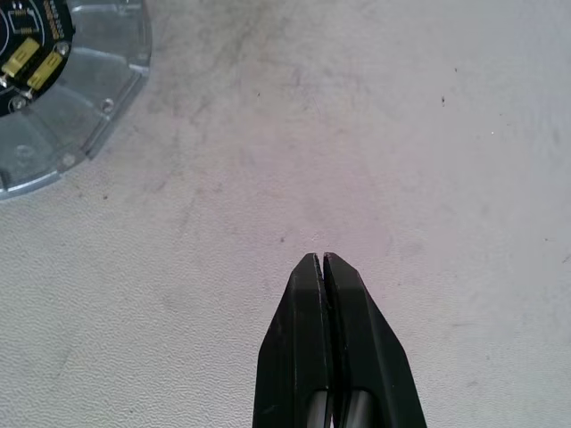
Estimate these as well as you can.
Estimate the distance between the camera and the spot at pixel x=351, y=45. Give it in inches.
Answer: 7.0 inches
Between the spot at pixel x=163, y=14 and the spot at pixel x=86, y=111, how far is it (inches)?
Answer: 2.1 inches
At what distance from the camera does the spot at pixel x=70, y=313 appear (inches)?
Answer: 4.8 inches
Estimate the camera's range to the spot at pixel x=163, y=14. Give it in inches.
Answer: 5.7 inches
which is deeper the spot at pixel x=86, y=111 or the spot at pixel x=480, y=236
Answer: The spot at pixel x=480, y=236
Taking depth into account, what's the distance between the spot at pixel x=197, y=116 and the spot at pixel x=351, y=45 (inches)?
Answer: 3.5 inches
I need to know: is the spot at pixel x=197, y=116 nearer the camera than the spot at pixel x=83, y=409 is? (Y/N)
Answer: N
